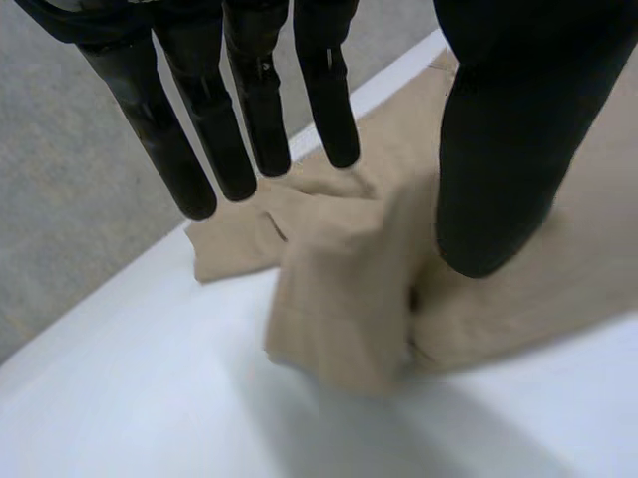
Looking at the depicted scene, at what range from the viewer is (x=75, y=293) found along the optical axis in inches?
22.67

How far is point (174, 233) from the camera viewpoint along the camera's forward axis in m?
0.592

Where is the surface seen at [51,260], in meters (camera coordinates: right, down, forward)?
(-0.381, 0.026, 0.550)

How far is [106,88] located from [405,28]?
58.6 cm

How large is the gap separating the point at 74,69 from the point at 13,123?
0.334 ft

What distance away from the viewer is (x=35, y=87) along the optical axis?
1.595 feet

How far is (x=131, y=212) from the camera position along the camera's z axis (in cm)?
58.9

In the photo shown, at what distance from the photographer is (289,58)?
2.273 feet

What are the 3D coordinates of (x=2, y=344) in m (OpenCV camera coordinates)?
(-0.448, 0.144, 0.547)

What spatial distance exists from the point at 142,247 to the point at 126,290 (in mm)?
113

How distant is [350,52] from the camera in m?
0.749

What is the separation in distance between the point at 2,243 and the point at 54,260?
2.45 inches

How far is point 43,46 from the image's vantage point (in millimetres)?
479

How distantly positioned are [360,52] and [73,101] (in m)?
0.510

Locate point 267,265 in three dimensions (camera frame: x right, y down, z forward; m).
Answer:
(-0.050, 0.022, 0.379)

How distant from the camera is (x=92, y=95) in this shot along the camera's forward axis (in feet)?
1.703

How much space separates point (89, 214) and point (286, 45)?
429 mm

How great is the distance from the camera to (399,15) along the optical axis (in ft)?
2.567
